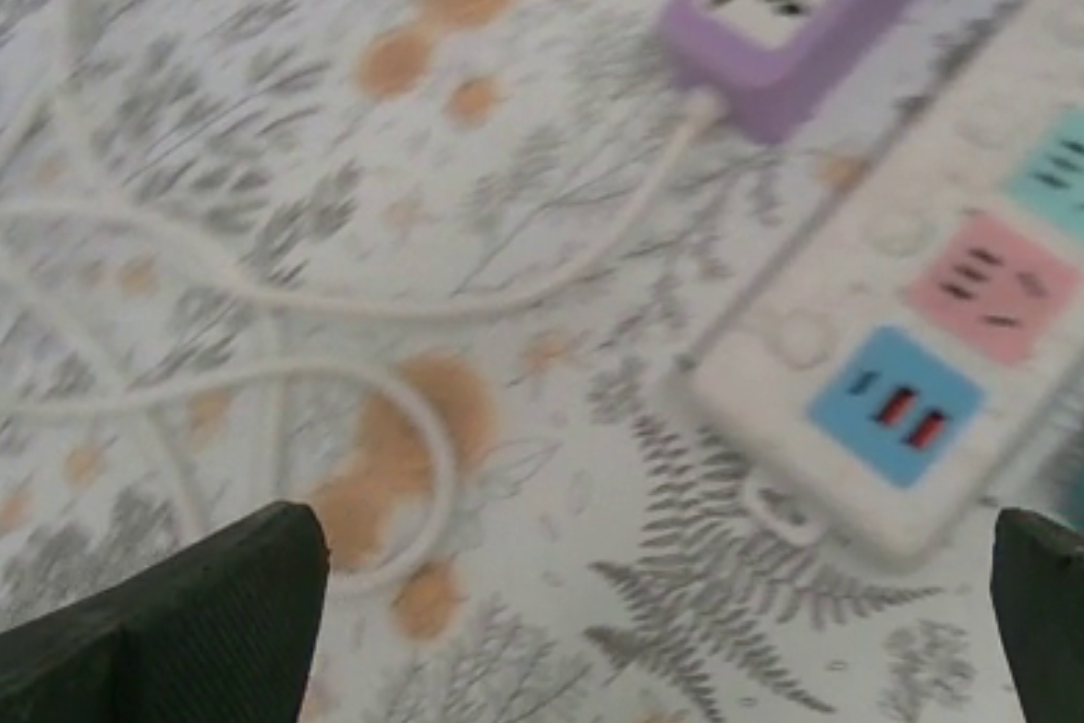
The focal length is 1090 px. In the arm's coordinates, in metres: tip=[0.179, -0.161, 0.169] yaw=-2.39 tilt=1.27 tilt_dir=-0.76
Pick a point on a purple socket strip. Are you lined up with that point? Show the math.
Purple socket strip: at (785, 6)
Going straight down, the gripper lands at: (768, 683)
Gap right in the image ≈ 0.017 m
Gap up in the image ≈ 0.198 m
Image right, in the arm's axes = (cos(yaw), sin(yaw)) = (cos(-2.39), sin(-2.39)) = (-0.731, -0.683)
Image up, in the arm's axes = (-sin(yaw), cos(yaw)) = (0.683, -0.731)
Move = gap right × image right + gap up × image up = 0.017 × (-0.731, -0.683) + 0.198 × (0.683, -0.731) = (0.123, -0.156) m
New position = tip + move = (0.179, -0.161) + (0.123, -0.156) = (0.302, -0.317) m
Distance to move = √(0.123² + (-0.156)²) = 0.199 m
Lined up (within 0.02 m)? 0.199 ≥ 0.02, so no
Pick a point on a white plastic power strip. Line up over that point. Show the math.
White plastic power strip: at (910, 339)
Going straight down, the gripper lands at: (768, 683)
Gap right in the image ≈ 0.045 m
Gap up in the image ≈ 0.084 m
Image right, in the arm's axes = (cos(yaw), sin(yaw)) = (cos(-2.39), sin(-2.39)) = (-0.731, -0.683)
Image up, in the arm's axes = (-sin(yaw), cos(yaw)) = (0.683, -0.731)
Move = gap right × image right + gap up × image up = 0.045 × (-0.731, -0.683) + 0.084 × (0.683, -0.731) = (0.024, -0.092) m
New position = tip + move = (0.179, -0.161) + (0.024, -0.092) = (0.203, -0.253) m
Distance to move = √(0.024² + (-0.092)²) = 0.095 m
Lined up before moving (within 0.02 m)? 0.095 ≥ 0.02, so no
